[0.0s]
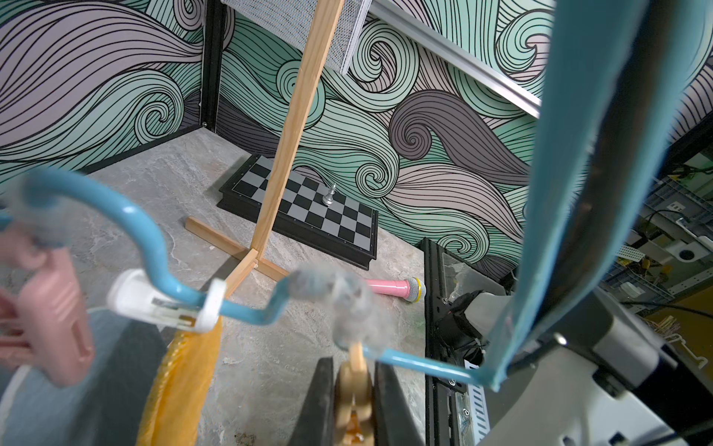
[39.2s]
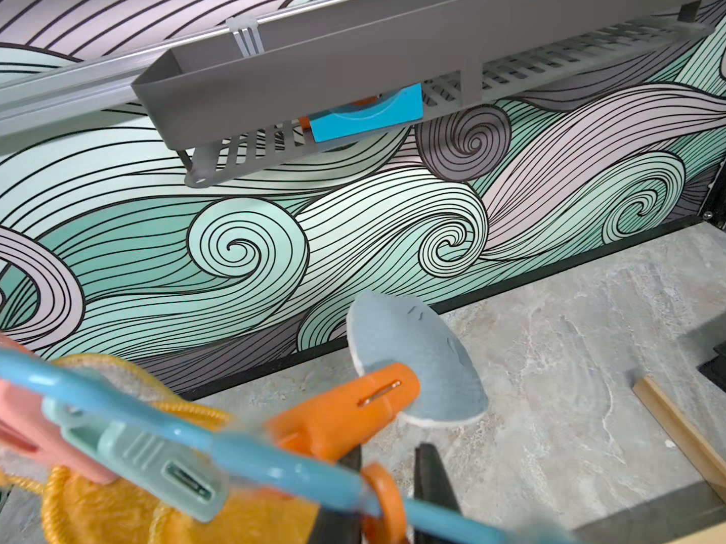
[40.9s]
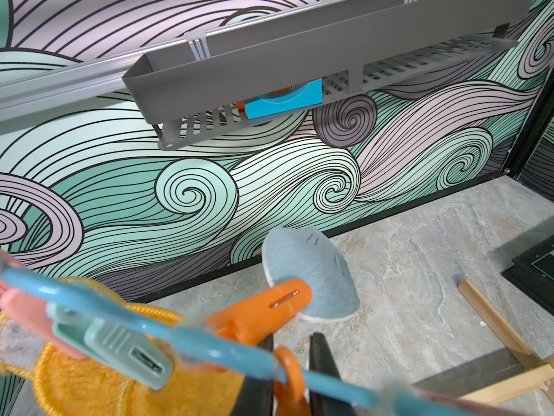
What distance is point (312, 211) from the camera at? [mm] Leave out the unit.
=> 536
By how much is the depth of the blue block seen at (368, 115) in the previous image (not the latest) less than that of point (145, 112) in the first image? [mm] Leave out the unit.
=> 325
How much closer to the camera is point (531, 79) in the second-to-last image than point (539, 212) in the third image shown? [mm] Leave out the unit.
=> 236
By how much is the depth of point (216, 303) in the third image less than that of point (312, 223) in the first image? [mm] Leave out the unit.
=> 80
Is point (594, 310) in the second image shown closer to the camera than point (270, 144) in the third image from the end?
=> yes
